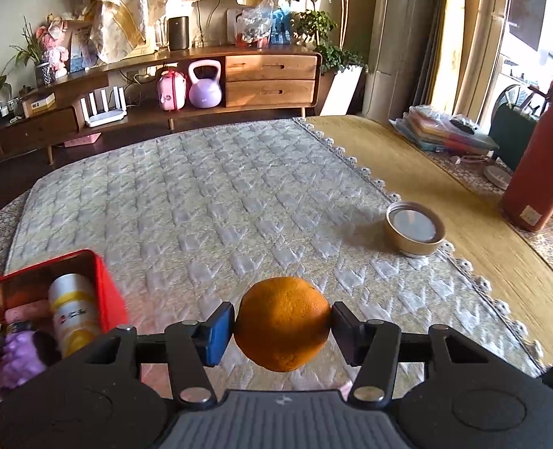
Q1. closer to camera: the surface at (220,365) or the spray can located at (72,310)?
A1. the spray can located at (72,310)

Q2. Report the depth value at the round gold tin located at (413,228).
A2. 30.9 cm

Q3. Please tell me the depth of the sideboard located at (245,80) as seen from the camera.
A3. 141.0 cm

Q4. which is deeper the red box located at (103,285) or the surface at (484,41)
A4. the surface at (484,41)

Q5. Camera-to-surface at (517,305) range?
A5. 24.7 cm

